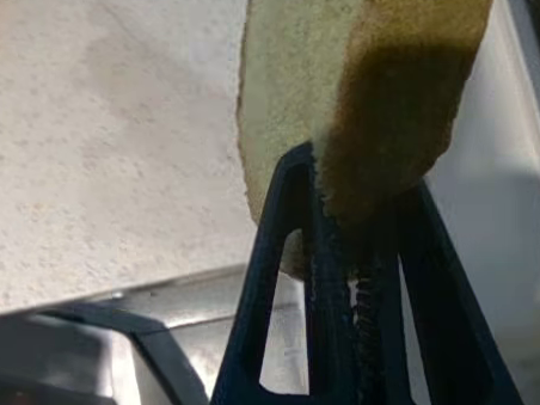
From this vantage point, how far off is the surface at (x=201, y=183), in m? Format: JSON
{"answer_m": 0.467}
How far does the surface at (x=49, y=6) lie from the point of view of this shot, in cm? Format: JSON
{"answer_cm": 49.8}
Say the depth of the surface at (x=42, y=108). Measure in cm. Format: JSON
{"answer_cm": 47.9}
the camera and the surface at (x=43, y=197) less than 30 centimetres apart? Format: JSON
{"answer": false}
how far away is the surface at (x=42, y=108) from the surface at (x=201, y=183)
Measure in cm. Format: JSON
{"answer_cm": 11.1}
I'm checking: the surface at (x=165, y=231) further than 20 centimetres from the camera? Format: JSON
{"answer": true}
